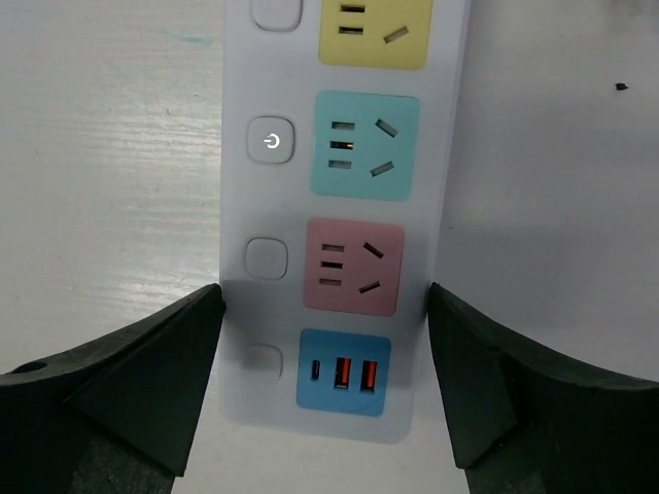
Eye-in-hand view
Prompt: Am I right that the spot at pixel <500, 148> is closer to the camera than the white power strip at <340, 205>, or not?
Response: No

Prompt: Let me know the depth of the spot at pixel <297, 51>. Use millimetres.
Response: About 122 millimetres

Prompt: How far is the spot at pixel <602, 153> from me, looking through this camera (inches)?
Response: About 5.9 inches

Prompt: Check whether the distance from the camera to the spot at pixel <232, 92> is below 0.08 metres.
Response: No

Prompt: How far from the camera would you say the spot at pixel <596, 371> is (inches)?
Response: About 2.9 inches

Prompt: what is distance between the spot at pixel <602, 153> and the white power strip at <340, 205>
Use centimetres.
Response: About 10.3 centimetres

